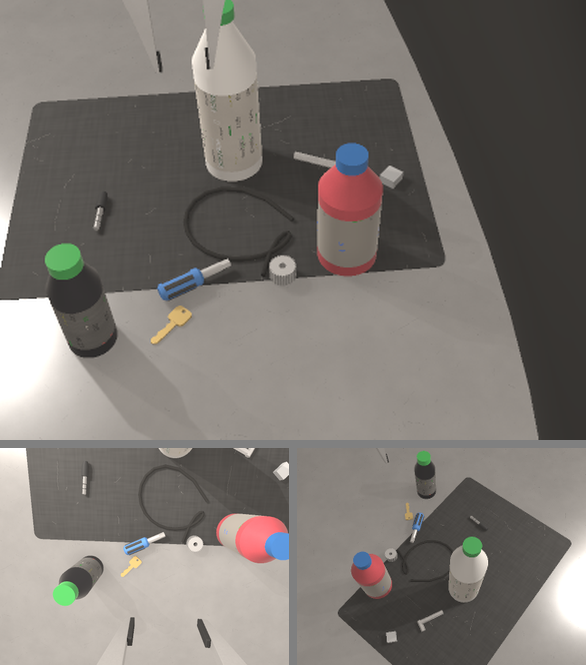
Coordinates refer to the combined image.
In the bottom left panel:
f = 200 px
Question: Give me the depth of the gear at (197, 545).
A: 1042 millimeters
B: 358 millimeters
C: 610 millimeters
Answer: B

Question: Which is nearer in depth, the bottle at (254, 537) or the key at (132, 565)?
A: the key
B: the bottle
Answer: B

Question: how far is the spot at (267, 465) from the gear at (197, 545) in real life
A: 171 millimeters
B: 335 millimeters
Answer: A

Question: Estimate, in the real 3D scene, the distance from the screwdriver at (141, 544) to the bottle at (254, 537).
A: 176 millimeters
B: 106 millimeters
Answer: A

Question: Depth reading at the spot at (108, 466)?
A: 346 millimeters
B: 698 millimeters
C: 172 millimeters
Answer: A

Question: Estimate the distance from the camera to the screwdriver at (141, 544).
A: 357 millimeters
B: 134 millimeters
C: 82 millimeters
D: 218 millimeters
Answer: A

